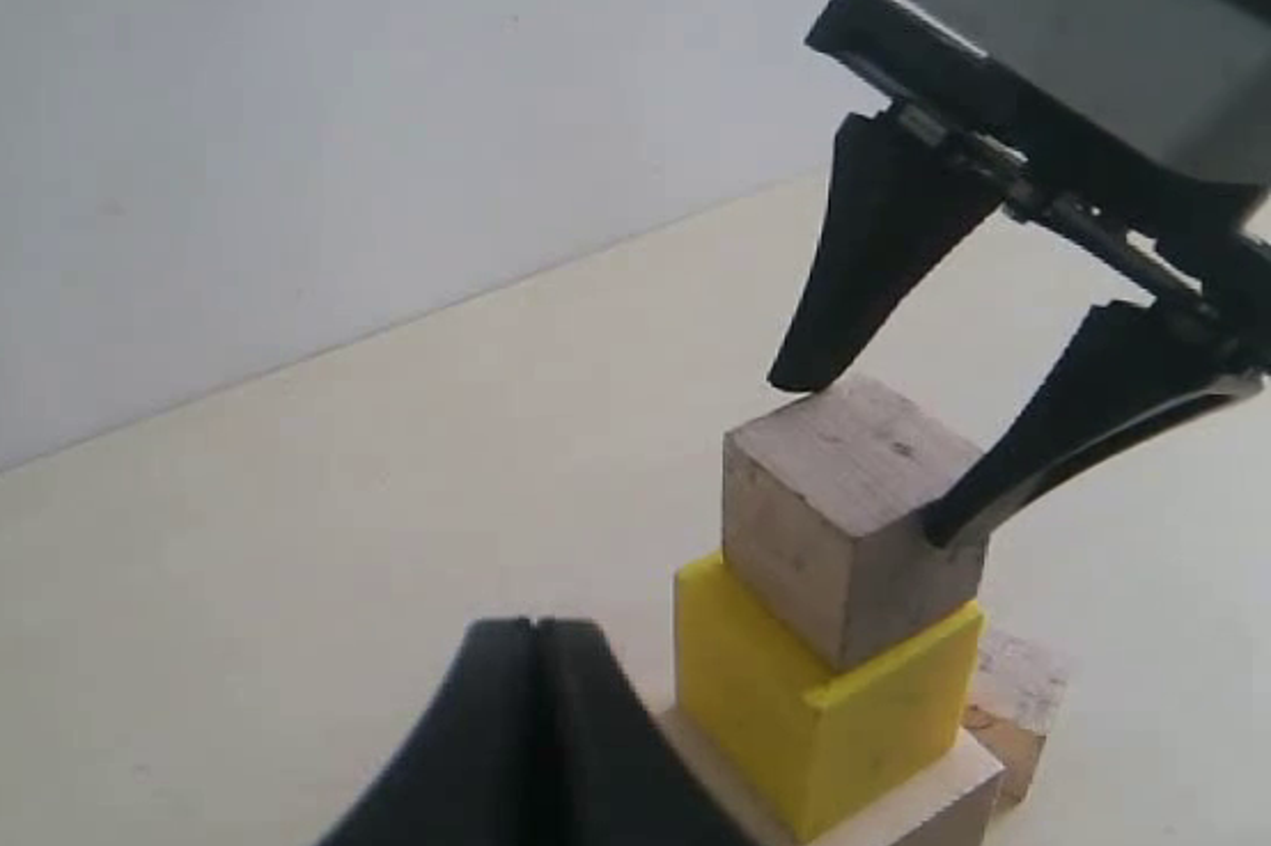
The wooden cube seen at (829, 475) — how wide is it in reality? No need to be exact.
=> 69mm
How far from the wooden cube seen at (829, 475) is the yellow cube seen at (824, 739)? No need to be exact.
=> 72mm
